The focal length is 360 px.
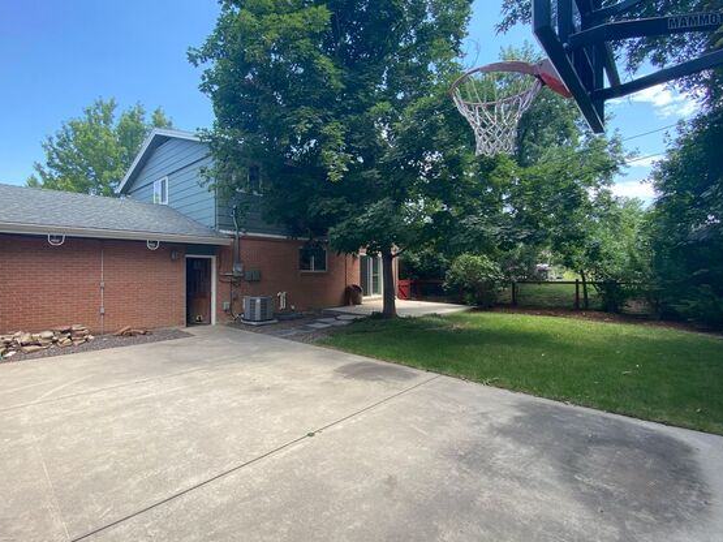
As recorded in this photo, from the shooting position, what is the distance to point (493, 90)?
11080mm

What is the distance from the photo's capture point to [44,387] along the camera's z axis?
4.78m

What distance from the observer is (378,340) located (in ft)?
26.4

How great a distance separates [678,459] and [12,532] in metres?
5.11

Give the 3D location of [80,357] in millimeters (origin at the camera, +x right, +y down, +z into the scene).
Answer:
(-5334, 1639, 6477)

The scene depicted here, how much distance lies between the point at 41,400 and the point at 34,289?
4793 millimetres

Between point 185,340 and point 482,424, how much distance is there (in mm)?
6841

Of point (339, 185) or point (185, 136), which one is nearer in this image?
point (339, 185)

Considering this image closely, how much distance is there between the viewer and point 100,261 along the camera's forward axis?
8.52 m

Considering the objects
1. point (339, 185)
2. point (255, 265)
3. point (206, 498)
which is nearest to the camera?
point (206, 498)

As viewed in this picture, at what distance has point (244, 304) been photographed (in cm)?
1070

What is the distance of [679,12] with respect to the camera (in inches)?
296

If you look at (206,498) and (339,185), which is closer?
(206,498)

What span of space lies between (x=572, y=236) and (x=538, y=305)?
745cm

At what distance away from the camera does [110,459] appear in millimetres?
2961

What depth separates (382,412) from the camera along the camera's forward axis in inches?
163

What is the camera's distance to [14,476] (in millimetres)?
2664

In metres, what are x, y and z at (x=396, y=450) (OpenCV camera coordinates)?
(0.31, 1.62, 3.27)

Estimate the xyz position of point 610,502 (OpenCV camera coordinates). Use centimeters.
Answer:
(176, 165, 266)

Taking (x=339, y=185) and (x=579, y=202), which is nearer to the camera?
(x=579, y=202)

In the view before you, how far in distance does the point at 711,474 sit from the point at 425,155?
6772mm

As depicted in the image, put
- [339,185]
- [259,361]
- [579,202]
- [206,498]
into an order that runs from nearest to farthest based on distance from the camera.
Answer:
[206,498], [259,361], [579,202], [339,185]

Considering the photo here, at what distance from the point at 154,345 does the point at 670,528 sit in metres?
8.29
